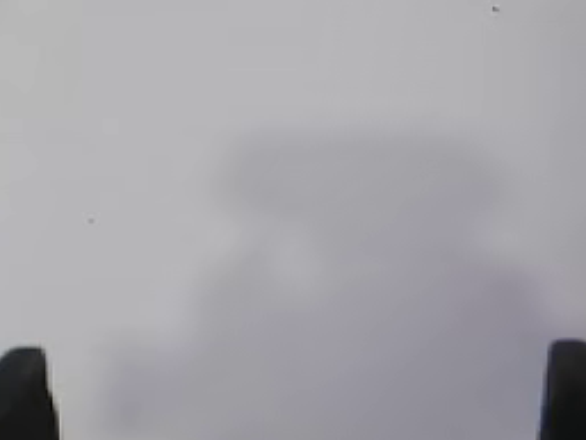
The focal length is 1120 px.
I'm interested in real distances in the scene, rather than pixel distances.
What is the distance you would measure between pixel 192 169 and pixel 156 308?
60 millimetres

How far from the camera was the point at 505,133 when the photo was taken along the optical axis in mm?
442

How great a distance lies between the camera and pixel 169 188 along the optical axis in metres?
0.41

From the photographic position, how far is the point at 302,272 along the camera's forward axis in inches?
15.63

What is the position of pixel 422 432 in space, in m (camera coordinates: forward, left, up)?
(0.368, -0.043, -0.069)

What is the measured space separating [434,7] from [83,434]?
23.5 cm

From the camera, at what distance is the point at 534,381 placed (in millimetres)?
382

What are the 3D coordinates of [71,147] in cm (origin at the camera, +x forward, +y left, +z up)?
(41.7, 8.2, 2.7)

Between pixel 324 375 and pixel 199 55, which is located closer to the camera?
pixel 324 375

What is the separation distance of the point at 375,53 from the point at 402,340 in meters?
0.13

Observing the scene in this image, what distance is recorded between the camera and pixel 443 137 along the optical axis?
0.44 m

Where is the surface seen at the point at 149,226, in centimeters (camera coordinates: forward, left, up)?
(40.2, 5.2, -0.2)

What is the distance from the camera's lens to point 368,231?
1.343 feet

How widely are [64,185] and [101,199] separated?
0.01m

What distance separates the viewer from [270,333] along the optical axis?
1.254 ft

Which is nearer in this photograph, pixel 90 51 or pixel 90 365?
pixel 90 365

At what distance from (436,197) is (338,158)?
0.04 metres

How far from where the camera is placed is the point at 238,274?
394 mm

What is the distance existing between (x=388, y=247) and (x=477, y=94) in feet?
0.28

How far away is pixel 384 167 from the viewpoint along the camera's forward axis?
427 mm
